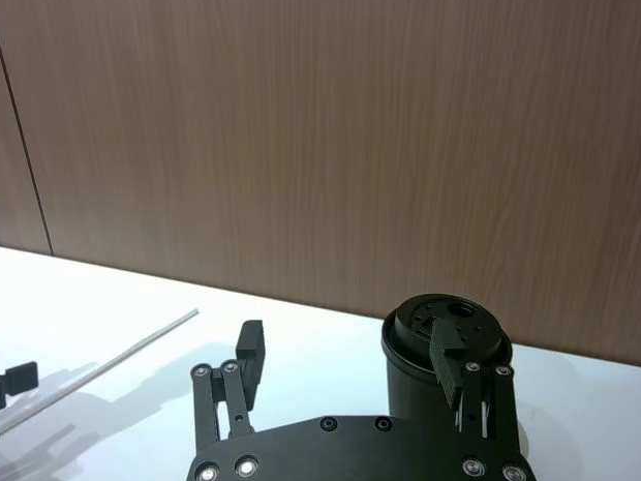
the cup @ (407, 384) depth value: 264 millimeters
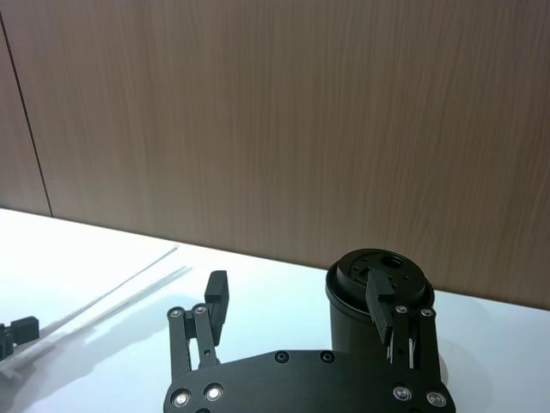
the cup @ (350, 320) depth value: 260 millimeters
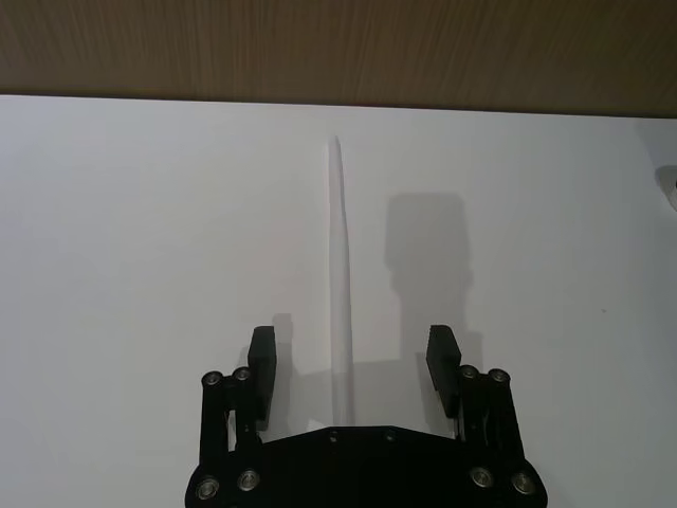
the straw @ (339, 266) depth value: 224 millimeters
